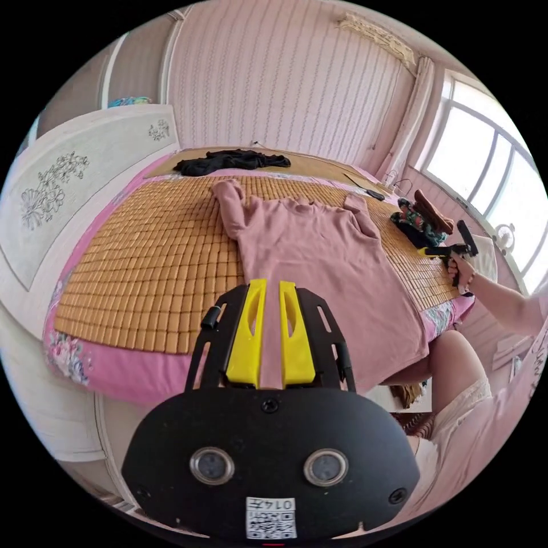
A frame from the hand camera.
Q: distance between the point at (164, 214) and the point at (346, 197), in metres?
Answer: 0.841 meters
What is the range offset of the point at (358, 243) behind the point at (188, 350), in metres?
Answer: 0.245 meters
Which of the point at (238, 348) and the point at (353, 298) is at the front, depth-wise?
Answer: the point at (238, 348)
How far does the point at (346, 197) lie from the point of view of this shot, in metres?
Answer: 0.745 meters
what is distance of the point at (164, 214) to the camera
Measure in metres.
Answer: 0.438 meters
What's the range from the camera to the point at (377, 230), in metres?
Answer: 0.515 meters
